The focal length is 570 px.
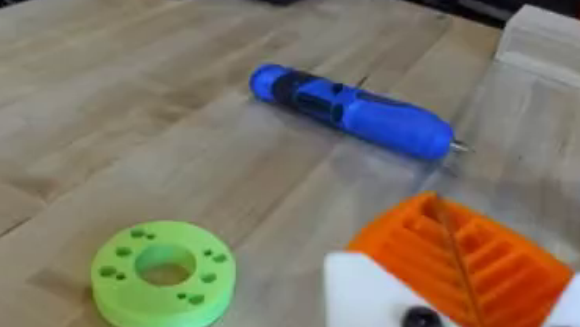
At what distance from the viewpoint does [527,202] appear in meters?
0.516

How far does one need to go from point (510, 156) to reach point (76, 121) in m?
0.421

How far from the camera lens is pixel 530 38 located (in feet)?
2.566

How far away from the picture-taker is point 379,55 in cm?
74.5

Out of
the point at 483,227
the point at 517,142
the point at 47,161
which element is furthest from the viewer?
the point at 517,142

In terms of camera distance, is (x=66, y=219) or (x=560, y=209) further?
(x=560, y=209)

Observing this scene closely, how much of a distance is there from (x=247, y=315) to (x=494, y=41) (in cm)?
65.5

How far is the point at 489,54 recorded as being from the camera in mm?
809

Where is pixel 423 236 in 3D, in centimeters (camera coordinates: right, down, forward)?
(3.5, 1.9, 15.0)

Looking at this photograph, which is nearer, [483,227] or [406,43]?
[483,227]

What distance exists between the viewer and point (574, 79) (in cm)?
76.1

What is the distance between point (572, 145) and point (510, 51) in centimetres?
22.2

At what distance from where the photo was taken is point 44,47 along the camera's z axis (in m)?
0.628

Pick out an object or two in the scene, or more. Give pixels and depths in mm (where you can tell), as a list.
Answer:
- screwdriver (356, 112): 541 mm
- ring disc (162, 275)

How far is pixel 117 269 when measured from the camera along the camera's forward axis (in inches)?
13.87

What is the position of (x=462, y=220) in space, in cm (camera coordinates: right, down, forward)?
(4.7, 1.6, 15.4)

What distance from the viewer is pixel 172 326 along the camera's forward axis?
33.0 centimetres

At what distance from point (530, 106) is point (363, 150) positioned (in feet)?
0.873
